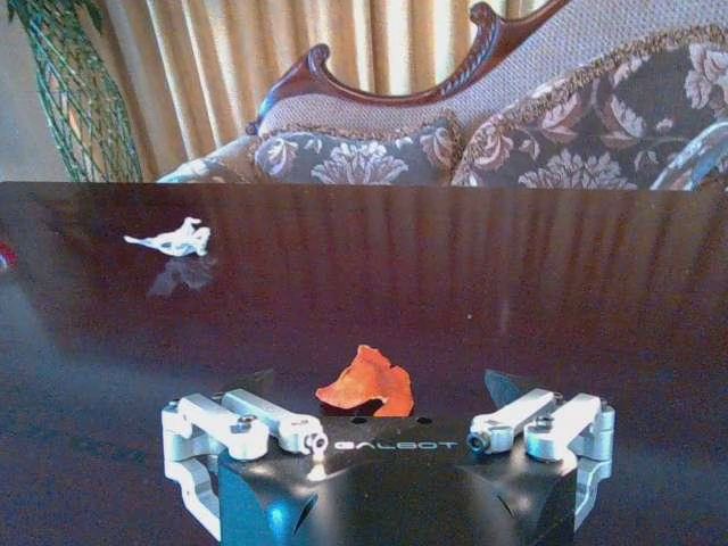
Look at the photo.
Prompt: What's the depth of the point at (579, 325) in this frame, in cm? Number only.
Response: 26.7

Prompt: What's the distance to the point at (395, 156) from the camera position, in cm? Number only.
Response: 140.4

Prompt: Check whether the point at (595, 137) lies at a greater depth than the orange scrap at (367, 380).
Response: Yes

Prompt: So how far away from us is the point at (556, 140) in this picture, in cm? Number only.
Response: 122.6

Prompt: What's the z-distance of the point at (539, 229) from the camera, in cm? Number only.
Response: 37.3

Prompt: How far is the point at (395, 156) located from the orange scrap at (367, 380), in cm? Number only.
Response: 126.3

